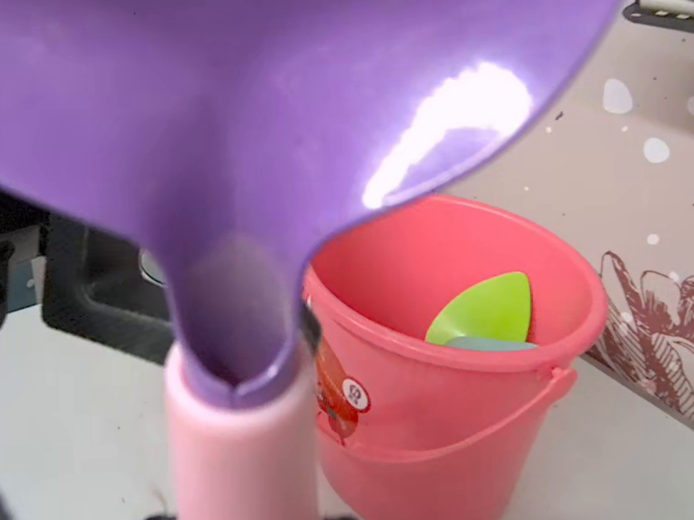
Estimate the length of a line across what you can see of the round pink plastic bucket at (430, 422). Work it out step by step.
True span ~ 24.7 cm
Edges: (346, 502), (502, 211)
Apparent span = sqrt((502 - 346)**2 + (502 - 211)**2) = 330 px
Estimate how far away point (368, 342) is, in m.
0.373
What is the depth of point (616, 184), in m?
0.630
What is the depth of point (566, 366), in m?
0.355
